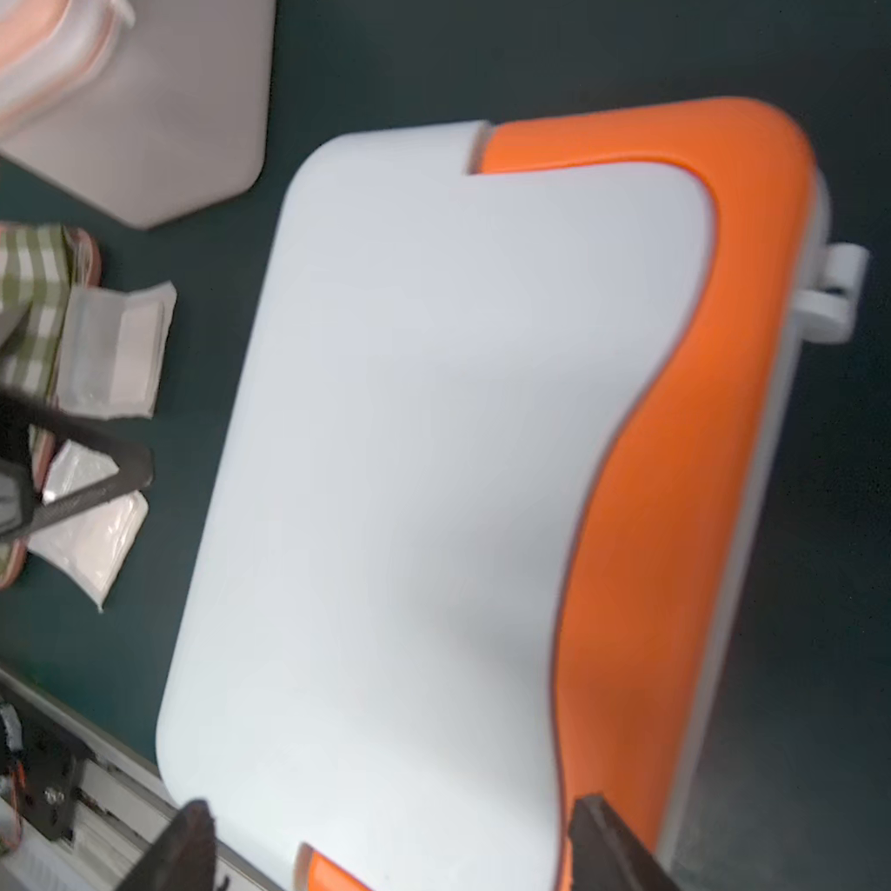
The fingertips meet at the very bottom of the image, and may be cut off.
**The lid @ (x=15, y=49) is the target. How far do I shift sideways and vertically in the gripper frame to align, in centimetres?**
left: 19.8 centimetres, up: 15.2 centimetres

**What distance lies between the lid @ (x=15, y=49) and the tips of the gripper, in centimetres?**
40.2 centimetres

